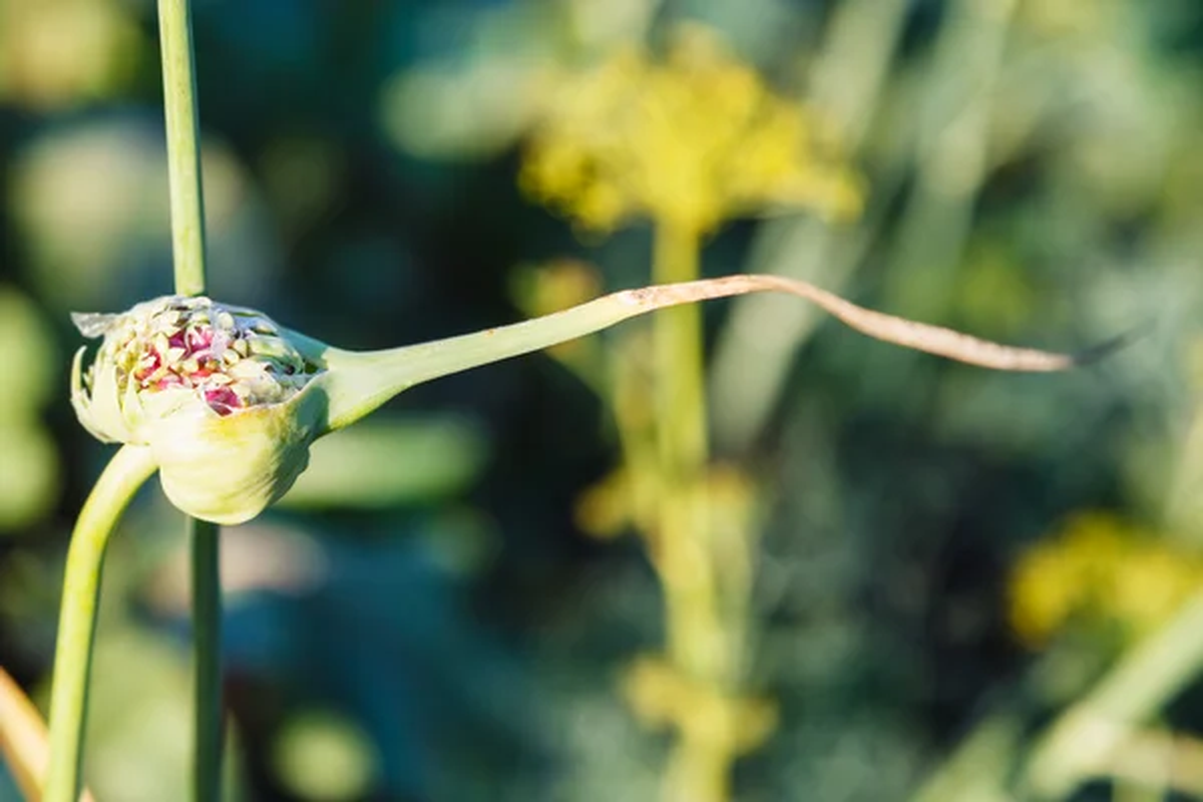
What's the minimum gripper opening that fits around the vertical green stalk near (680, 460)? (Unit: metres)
0.011 m
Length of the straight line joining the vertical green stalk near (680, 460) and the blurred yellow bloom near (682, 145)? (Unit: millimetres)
79 mm
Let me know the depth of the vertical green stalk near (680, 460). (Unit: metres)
0.531 m
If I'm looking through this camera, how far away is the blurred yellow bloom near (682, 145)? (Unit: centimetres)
50.9 cm
